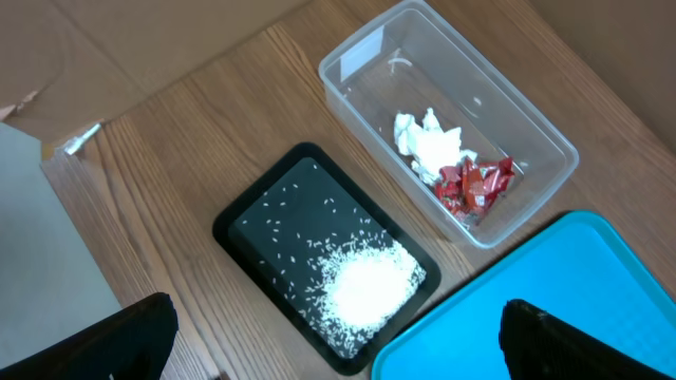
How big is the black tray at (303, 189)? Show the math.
True size: about 28.8 cm
Edge pixels: (258, 180), (398, 330)
Size in pixels = sqrt((398 - 258)^2 + (330 - 180)^2) = 205 px
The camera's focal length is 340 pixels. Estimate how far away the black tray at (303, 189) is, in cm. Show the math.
Depth = focal length * true size / size in pixels = 340 * 28.8 / 205 = 47.8 cm
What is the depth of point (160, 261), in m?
0.476
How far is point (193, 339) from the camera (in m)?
0.456
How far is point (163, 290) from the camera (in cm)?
46.8
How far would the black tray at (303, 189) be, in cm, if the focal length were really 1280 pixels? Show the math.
Depth = focal length * true size / size in pixels = 1280 * 28.8 / 205 = 179.8 cm
